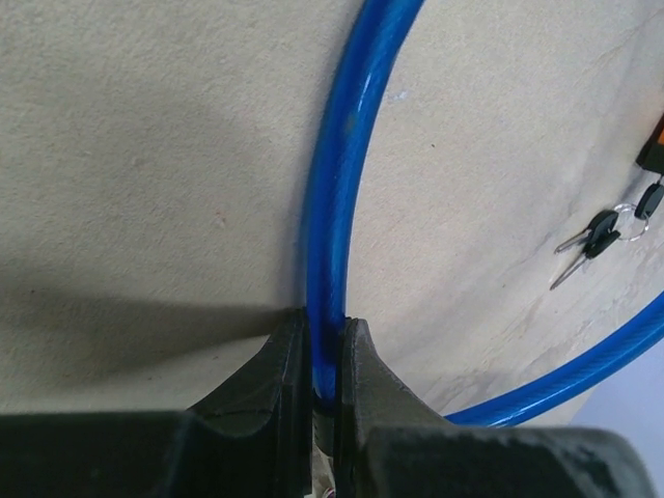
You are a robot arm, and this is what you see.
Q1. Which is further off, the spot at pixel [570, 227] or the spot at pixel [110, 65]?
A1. The spot at pixel [570, 227].

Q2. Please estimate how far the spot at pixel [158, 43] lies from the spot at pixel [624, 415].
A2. 701 mm.

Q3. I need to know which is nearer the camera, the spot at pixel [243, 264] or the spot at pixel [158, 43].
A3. The spot at pixel [158, 43].

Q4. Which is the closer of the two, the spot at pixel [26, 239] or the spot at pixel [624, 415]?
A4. The spot at pixel [26, 239].

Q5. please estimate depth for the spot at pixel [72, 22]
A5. 79 mm.

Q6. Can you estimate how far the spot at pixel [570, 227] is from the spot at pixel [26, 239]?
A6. 253 mm.

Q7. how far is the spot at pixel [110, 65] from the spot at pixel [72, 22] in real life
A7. 9 mm.

